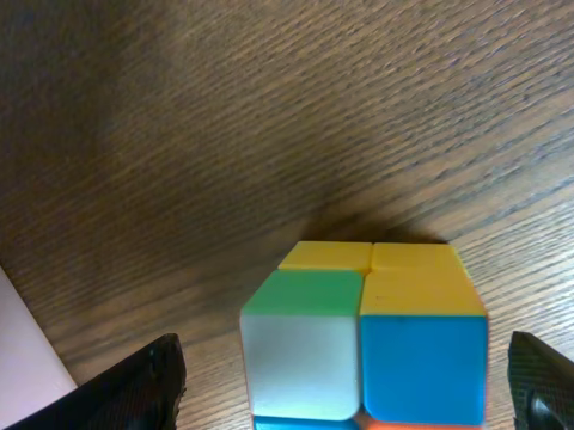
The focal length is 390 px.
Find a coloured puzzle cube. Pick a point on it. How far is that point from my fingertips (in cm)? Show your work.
Where the fingertips would meet: at (335, 355), depth ≈ 9.5 cm
Coloured puzzle cube: at (365, 323), depth ≈ 7.5 cm
Forward = object depth - fingertip depth = 7.5 - 9.5 = -2.0 cm
Right of the fingertips ≈ 0.6 cm
Down from the fingertips ≈ -1.4 cm
Straight-line distance = √(forward² + right² + down²) = √((-2.0)² + 0.6² + (-1.4)²) = 2.5 cm
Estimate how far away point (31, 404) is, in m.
0.135
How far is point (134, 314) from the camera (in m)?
0.141
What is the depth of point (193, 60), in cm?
11.9
